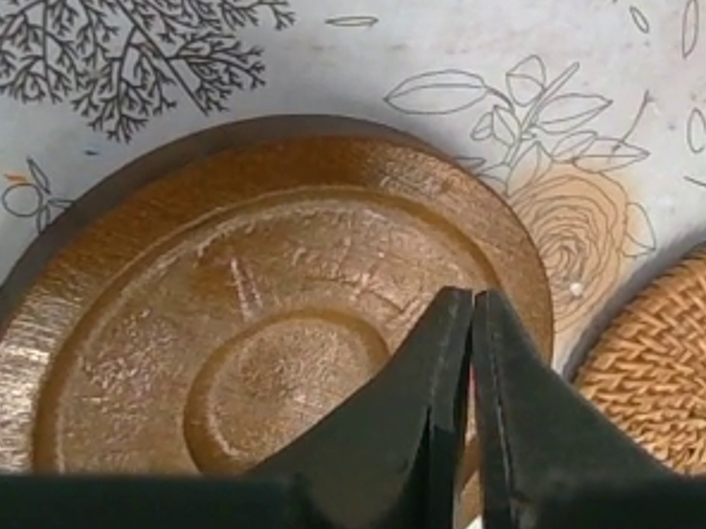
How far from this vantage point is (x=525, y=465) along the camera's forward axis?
0.08m

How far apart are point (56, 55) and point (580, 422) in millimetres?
98

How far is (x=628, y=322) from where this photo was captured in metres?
0.20

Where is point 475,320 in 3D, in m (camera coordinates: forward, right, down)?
(0.129, 0.017, 0.008)

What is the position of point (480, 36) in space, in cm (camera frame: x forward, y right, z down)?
(16.7, 2.3, -4.2)

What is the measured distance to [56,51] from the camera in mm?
145

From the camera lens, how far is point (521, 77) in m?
0.17

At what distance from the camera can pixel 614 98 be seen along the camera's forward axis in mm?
184

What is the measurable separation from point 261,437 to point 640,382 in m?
0.09

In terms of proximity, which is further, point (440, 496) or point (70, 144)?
point (70, 144)

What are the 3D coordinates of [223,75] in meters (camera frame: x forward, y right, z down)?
(0.155, -0.021, -0.031)

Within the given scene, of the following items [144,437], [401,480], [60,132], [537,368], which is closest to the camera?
[401,480]

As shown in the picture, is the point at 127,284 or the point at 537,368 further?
the point at 127,284

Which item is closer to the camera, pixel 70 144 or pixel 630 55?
pixel 70 144

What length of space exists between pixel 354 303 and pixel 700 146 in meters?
0.09

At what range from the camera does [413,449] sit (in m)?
0.09

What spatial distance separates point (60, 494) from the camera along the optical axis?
37 millimetres

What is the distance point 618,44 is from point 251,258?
0.08m

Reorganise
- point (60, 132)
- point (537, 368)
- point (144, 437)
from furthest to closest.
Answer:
point (144, 437) > point (60, 132) > point (537, 368)

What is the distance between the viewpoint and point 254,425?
18.2 cm

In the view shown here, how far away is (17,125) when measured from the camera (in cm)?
14.8

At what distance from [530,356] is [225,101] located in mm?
73

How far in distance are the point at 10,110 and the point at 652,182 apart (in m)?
0.13
